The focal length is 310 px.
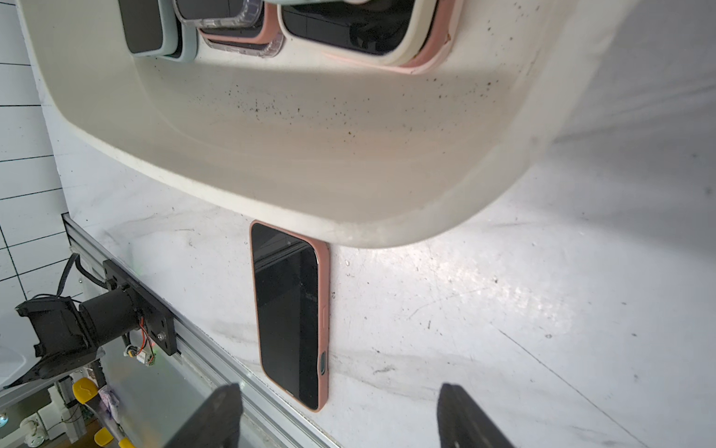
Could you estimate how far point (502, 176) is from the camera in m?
0.071

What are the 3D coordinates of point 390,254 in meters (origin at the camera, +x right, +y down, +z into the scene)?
(0.018, 0.017, 0.187)

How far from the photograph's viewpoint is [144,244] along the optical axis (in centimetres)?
39.1

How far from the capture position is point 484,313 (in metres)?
0.166

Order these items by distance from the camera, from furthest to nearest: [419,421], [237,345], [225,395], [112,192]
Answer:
[112,192], [237,345], [419,421], [225,395]

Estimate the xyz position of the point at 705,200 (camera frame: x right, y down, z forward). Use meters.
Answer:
(0.118, -0.007, 0.114)

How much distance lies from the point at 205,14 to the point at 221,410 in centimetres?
19.7

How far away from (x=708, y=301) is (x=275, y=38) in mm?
225

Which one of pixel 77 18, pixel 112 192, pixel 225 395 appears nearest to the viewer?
pixel 225 395

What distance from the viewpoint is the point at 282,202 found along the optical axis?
0.119 m

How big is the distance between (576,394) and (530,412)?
0.084ft

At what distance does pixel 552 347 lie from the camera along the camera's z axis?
0.500 ft

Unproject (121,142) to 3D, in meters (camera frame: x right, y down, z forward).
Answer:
(-0.153, -0.049, 0.193)

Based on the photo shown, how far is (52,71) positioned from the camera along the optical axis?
0.747 ft

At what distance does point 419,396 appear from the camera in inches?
7.91

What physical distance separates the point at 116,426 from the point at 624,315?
0.971 m

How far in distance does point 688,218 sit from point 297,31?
0.549ft

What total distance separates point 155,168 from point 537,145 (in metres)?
0.173

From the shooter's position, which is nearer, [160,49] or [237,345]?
[160,49]

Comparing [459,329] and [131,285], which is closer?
[459,329]

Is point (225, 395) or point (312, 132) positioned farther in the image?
point (312, 132)

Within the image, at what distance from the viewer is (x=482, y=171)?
73 mm

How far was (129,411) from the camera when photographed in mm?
660
